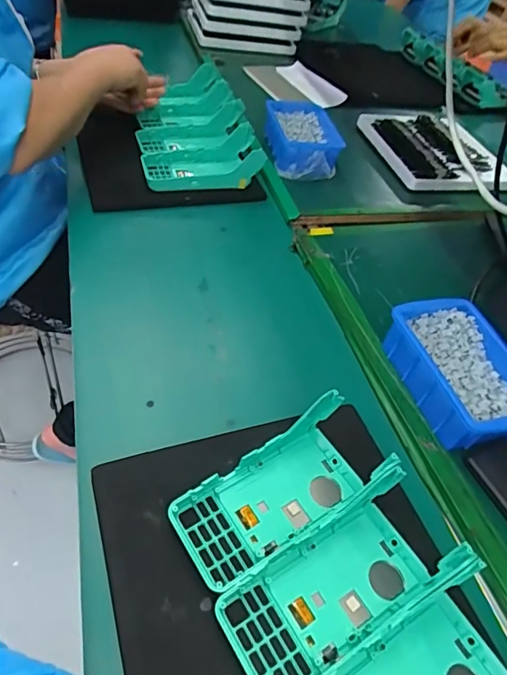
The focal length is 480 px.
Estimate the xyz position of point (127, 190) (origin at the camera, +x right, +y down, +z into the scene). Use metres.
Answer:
(-0.176, -0.206, 0.657)

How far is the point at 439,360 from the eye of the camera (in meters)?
0.487

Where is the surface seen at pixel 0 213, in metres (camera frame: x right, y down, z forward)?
(-0.350, -0.172, 0.641)

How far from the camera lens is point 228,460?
409 millimetres

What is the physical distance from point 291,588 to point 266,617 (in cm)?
2.6

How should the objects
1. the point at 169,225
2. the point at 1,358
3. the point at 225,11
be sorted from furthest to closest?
1. the point at 1,358
2. the point at 225,11
3. the point at 169,225

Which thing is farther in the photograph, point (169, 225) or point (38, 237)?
point (38, 237)

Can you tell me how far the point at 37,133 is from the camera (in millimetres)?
497

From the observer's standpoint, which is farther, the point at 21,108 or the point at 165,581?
the point at 21,108

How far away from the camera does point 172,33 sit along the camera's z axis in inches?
44.17

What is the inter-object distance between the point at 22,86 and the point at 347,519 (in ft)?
1.710

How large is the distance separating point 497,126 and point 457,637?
1045 millimetres

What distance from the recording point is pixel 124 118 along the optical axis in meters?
0.769

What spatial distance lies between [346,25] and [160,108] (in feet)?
2.652

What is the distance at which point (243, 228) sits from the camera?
65.3 centimetres

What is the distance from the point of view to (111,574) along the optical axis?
34.5cm

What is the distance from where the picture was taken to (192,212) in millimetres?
663

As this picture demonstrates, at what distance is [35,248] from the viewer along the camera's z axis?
2.301 feet

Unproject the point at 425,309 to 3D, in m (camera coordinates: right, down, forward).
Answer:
(0.177, -0.030, 0.503)

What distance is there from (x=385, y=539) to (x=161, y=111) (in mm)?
735

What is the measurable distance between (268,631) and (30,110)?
51.1 cm

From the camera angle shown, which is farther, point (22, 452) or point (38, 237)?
point (22, 452)

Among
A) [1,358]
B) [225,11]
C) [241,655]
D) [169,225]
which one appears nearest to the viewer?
[241,655]
